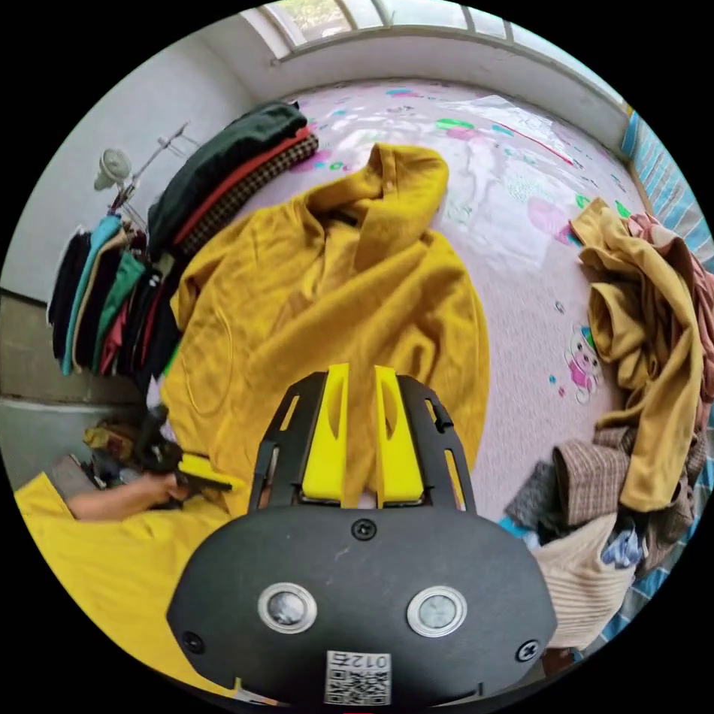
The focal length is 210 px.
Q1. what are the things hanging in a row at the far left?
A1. clothes on a rack

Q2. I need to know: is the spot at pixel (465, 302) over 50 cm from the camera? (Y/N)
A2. N.

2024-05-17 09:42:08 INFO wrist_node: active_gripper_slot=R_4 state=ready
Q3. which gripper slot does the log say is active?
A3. R_4

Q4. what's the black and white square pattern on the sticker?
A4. a QR code

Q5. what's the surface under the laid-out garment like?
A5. pale pink sheet with cartoon prints

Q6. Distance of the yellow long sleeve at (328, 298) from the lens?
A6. 34.7 cm.

